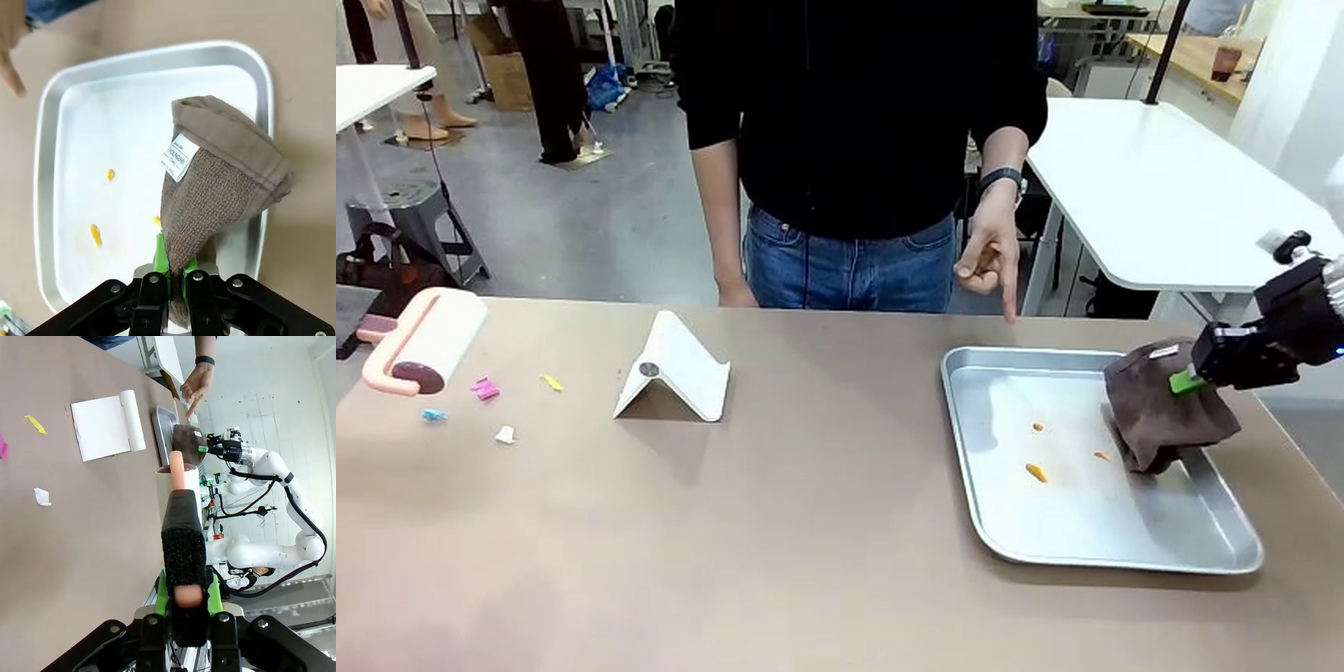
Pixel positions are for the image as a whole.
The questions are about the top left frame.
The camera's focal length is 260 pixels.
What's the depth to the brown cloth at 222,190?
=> I'd say 0.11 meters.
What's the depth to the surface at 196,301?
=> I'd say 0.08 meters.
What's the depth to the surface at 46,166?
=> I'd say 0.33 meters.
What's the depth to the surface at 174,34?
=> I'd say 0.26 meters.
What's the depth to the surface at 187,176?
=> I'd say 0.12 meters.
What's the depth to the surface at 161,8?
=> I'd say 0.27 meters.
